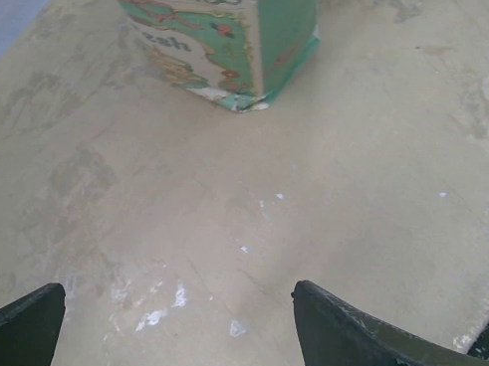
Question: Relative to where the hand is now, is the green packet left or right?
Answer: right

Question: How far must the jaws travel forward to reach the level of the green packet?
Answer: around 265mm

